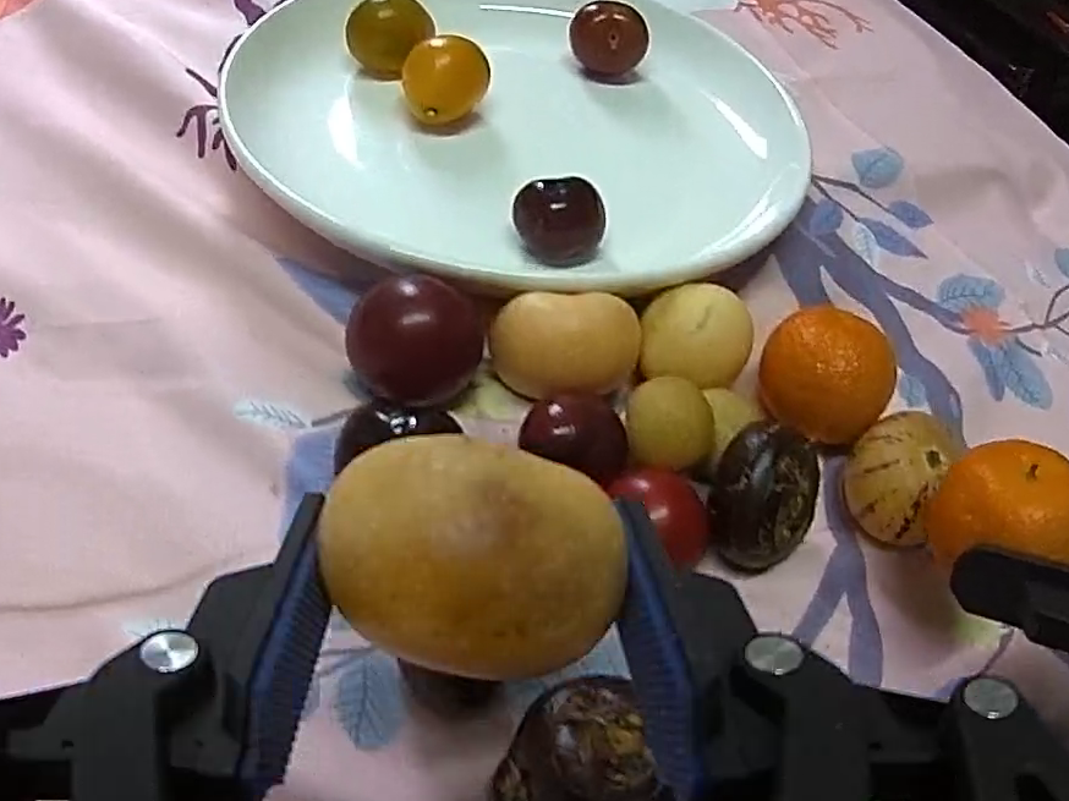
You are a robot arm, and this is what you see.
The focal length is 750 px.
[request] If the gripper is at the image centre, which way, left or right, must it move in the image to reach the white plate at (696, 152)?
[reply] Right
[request] Would the lens need a longer focus distance for the tan fruit at (478, 560) than for the dark purple fruit at (560, 213)?
[reply] No
[request] Between saying the white plate at (696, 152) is on the photo's right and saying it is on the photo's left, which is the mistake, the second or the first?
[reply] The second
